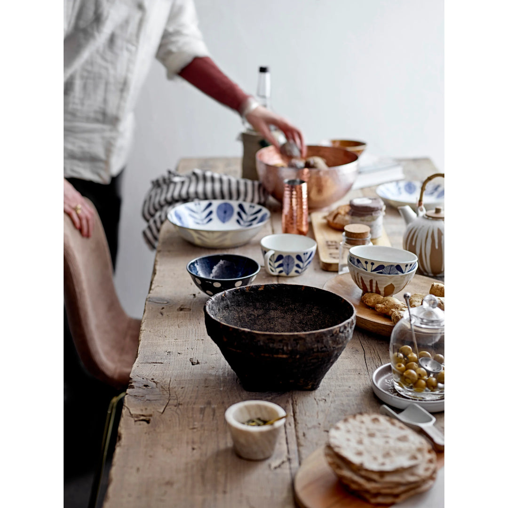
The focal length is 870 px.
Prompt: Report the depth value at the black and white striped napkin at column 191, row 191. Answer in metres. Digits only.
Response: 1.96

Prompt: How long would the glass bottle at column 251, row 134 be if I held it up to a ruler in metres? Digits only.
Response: 0.28

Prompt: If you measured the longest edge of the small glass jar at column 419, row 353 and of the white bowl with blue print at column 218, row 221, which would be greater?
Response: white bowl with blue print

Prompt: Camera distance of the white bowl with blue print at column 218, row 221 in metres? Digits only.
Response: 1.89

